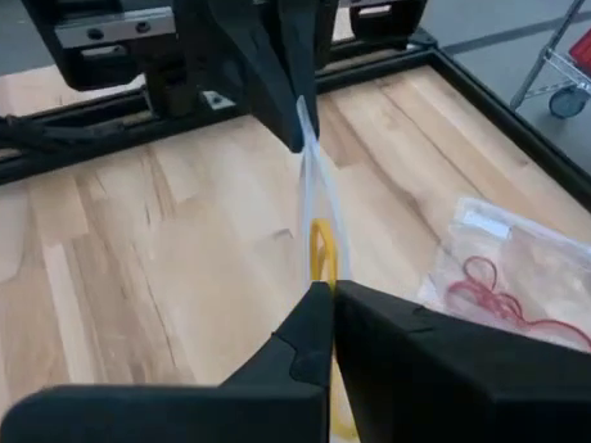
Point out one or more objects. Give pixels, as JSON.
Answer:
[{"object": "yellow band", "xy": [320, 256]}]

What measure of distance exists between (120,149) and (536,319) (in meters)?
0.46

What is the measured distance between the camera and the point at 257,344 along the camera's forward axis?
0.35m

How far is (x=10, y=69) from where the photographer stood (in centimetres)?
165.2

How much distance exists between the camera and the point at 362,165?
0.48 m

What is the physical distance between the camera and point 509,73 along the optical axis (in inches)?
75.19

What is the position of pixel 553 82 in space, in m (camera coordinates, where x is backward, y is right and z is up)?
(-1.651, 1.020, 0.550)

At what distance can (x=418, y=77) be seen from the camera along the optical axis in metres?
0.58

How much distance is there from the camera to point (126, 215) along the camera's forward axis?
0.41 meters

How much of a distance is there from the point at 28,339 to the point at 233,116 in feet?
1.04

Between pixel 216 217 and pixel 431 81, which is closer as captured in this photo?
pixel 216 217

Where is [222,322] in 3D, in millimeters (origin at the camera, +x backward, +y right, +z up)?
(-357, -63, -87)

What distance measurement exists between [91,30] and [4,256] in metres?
0.29

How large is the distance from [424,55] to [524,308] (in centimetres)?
38.0

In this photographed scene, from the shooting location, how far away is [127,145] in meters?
0.46

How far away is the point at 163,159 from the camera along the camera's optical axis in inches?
18.11

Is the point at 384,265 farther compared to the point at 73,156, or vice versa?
the point at 73,156

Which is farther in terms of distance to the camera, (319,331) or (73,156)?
(73,156)
